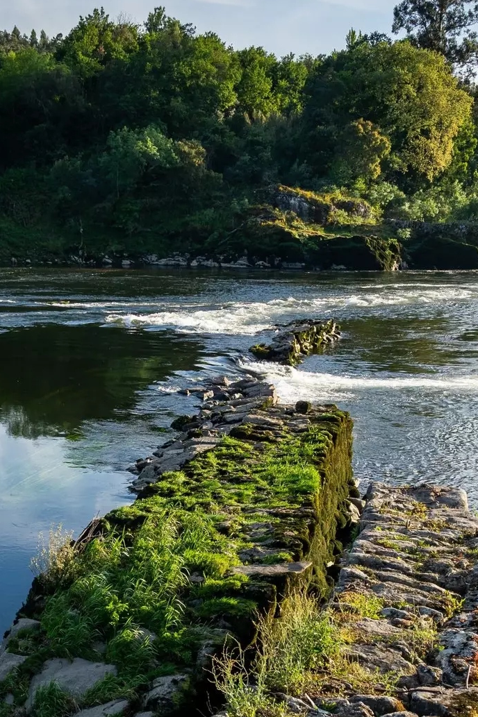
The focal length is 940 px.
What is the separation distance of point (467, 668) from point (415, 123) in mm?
72722

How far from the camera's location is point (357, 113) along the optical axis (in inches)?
3026

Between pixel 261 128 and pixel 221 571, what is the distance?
2812 inches

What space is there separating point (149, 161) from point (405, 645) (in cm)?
6306

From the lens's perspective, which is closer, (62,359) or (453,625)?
(453,625)

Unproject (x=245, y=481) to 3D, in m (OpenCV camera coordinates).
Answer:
(0.08, 1.53, 11.56)

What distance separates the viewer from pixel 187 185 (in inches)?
2680

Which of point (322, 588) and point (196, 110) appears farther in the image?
point (196, 110)

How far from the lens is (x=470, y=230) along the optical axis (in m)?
60.3

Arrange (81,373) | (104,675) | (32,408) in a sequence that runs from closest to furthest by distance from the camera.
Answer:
(104,675), (32,408), (81,373)

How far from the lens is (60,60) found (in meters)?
83.1

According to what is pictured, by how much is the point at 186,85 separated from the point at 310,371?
58.0 meters

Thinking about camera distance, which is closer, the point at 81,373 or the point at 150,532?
the point at 150,532

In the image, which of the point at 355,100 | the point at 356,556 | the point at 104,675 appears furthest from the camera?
the point at 355,100

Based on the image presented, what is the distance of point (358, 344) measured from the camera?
3006 cm

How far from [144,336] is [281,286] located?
58.6ft

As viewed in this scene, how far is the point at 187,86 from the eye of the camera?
7872cm

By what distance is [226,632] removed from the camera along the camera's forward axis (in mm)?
7490

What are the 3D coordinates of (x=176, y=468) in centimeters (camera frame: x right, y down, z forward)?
(-91, 161, 1363)

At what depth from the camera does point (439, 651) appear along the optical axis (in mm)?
6833

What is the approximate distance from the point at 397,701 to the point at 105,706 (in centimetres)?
228

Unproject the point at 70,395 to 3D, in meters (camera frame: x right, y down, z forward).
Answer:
(-3.83, 0.87, 21.34)

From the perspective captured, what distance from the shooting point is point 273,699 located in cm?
604
